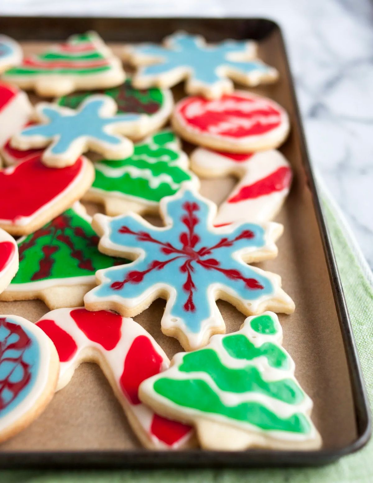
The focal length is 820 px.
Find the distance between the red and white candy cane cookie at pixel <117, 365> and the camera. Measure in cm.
35.5 centimetres
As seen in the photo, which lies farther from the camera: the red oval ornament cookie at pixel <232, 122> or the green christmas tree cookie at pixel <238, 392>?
the red oval ornament cookie
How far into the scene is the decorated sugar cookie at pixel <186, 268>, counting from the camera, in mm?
386 millimetres
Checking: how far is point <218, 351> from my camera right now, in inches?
13.8 inches
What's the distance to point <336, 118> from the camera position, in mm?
551 millimetres
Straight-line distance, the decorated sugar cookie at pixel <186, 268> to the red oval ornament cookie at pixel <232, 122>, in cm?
12.7 centimetres
